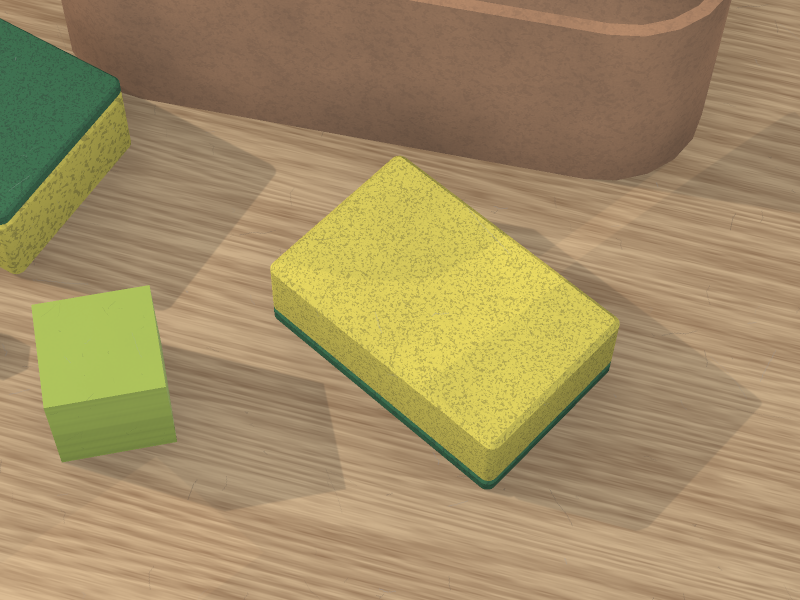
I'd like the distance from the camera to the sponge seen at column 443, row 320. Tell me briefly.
Depth: 0.618 metres.
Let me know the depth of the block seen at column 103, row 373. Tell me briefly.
Roughly 0.599 metres from the viewpoint.
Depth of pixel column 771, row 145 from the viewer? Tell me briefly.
Estimated at 0.701 metres.
